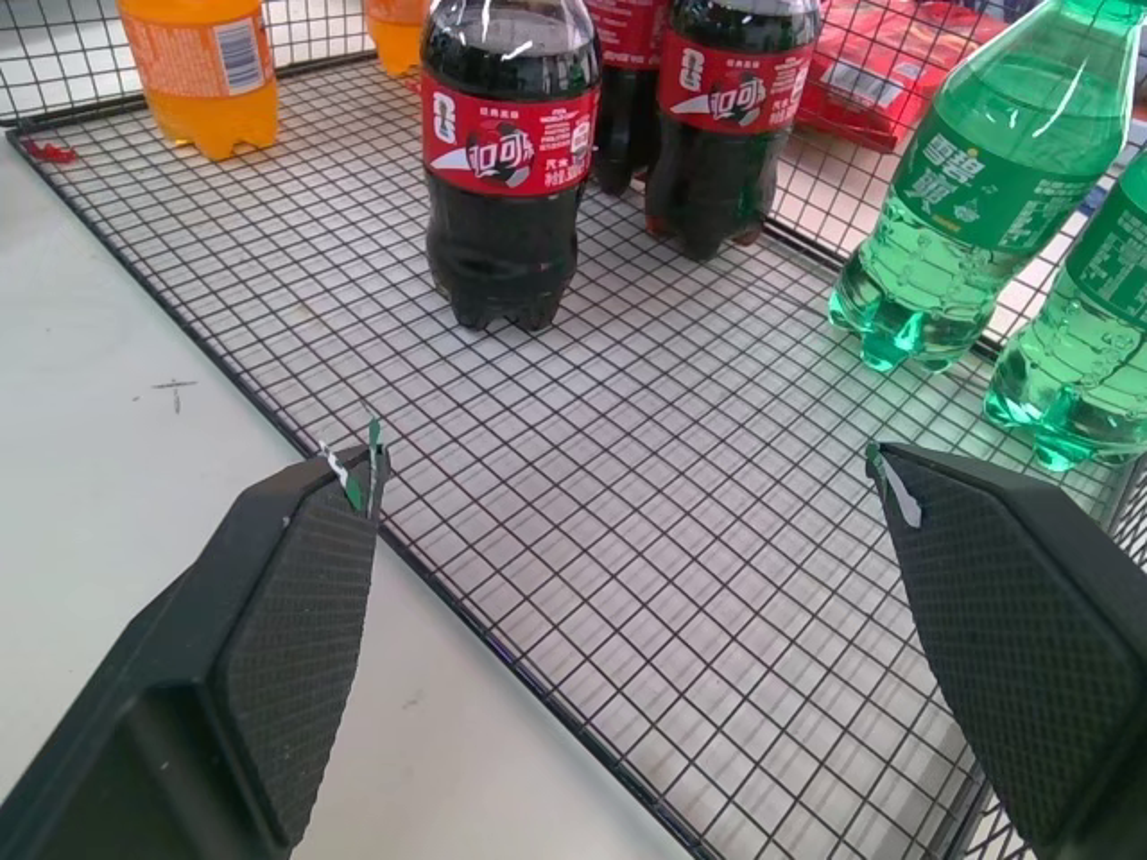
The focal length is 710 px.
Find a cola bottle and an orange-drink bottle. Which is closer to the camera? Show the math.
Cola bottle: at (511, 67), depth ≈ 22.3 cm
Orange-drink bottle: at (396, 31), depth ≈ 40.2 cm
Depths: 22.3 < 40.2
Closer to the camera: cola bottle
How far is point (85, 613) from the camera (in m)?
0.196
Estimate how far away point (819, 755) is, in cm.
19.3
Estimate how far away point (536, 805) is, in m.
0.176
